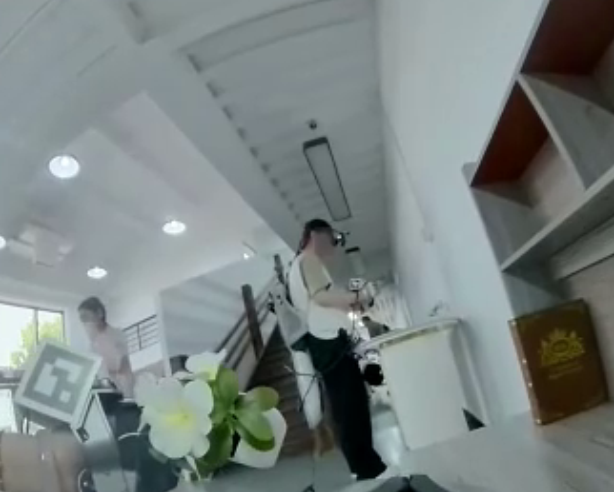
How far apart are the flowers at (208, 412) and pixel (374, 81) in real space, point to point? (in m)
about 2.43 meters
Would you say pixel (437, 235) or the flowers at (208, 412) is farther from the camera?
pixel (437, 235)
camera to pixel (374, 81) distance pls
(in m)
about 2.14 meters
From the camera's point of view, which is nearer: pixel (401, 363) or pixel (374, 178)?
pixel (401, 363)
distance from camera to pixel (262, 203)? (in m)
about 3.00 meters
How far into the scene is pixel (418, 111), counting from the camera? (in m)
about 1.32 meters
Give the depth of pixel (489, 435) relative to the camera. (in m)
about 0.40 meters
